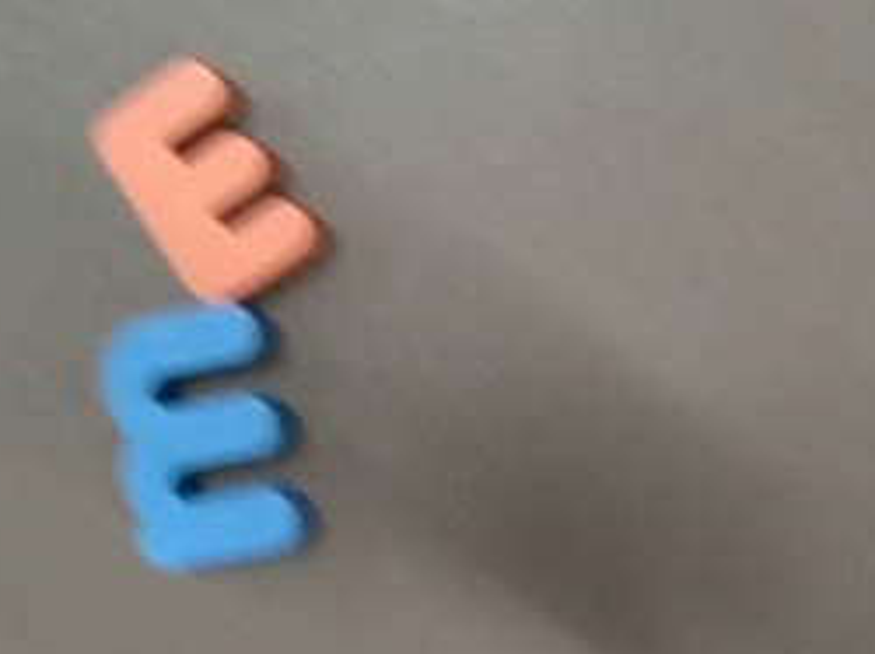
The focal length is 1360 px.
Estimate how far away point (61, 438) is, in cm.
20.4
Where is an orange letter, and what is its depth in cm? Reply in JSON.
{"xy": [211, 183], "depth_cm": 19.1}
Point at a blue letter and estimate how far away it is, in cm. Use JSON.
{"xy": [204, 435], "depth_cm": 19.4}
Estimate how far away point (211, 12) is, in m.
0.196
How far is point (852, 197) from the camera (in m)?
0.191
